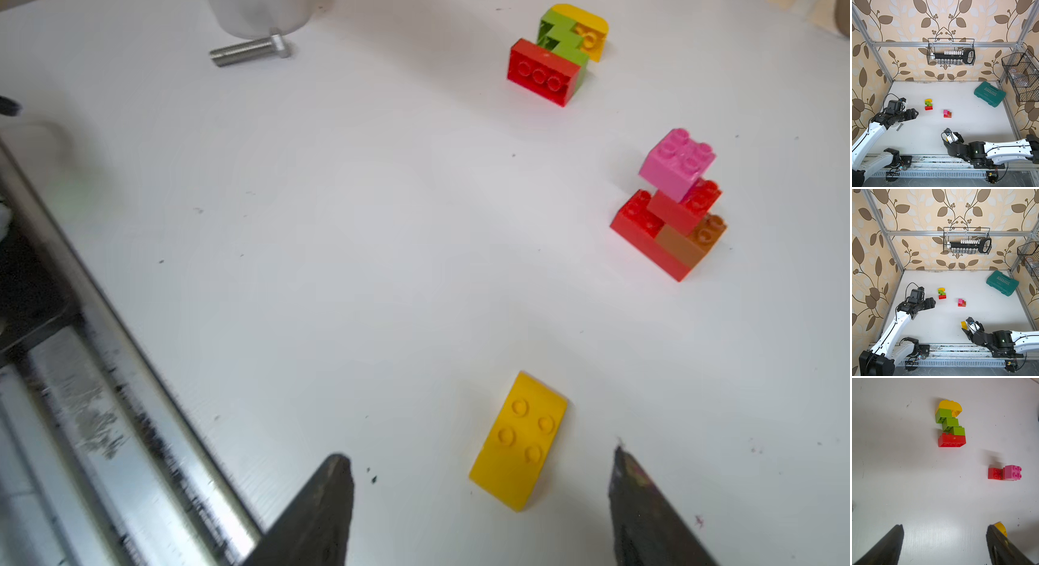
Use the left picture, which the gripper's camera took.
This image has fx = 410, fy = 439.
The distance from the gripper fingertips to the yellow brick at <516, 441> is what?
Answer:
roughly 0.138 meters
